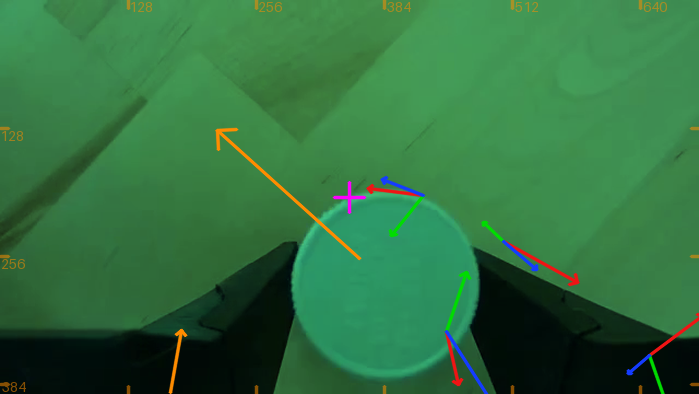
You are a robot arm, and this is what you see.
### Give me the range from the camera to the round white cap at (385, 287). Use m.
0.07 meters

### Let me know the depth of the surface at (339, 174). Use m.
0.11 meters

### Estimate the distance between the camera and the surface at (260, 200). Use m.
0.11 meters

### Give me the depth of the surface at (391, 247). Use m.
0.07 meters

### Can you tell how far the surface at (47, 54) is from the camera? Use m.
0.11 meters

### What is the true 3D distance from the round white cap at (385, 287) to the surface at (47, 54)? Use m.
0.12 meters

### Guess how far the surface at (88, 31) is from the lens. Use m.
0.11 meters

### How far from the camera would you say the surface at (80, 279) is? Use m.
0.11 meters

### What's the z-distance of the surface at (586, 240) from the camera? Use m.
0.11 meters

